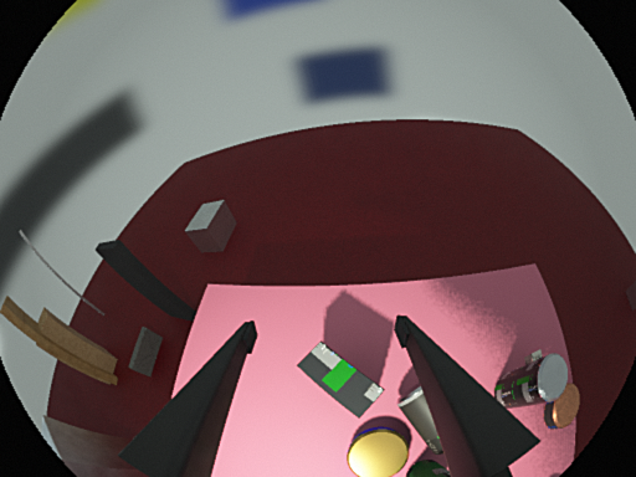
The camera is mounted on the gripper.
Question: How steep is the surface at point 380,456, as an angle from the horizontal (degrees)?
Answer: 0

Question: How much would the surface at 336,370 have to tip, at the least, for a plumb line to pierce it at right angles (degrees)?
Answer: 0

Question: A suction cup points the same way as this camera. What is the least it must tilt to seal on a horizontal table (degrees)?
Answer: 45

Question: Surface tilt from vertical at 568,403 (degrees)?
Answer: 90

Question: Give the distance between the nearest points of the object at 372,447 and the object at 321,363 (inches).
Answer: 1.3

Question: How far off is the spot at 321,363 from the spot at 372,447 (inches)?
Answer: 6.3

